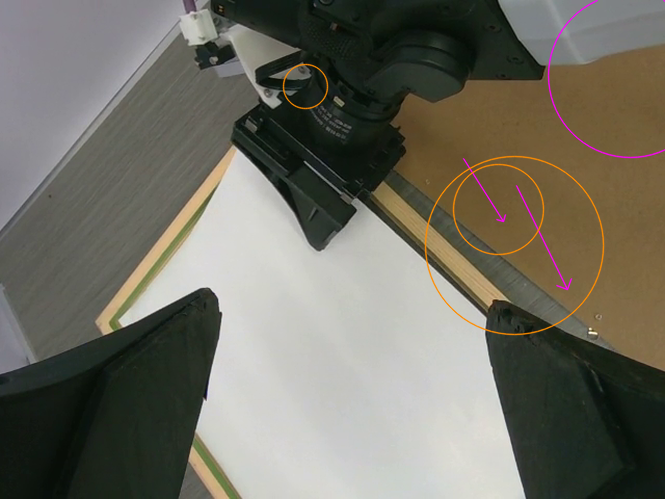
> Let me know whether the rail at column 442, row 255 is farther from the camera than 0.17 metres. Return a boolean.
true
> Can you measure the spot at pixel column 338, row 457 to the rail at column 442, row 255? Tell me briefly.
I'd say 0.211 metres.
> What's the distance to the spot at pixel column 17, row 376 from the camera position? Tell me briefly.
I'd say 0.081 metres.
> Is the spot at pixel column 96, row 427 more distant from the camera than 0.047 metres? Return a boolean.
true
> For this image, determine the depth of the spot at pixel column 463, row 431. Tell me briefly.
Approximately 0.370 metres.
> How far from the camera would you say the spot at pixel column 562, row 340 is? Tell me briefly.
Roughly 0.099 metres from the viewpoint.
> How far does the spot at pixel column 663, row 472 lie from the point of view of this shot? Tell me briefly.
Close to 0.060 metres.
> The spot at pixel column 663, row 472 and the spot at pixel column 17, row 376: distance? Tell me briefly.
Best guess: 0.104 metres.
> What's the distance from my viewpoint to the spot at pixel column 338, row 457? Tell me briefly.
The depth is 0.414 metres.
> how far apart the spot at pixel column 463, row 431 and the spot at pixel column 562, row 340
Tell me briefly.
~0.308 metres
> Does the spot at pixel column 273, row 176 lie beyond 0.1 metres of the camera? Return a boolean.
true
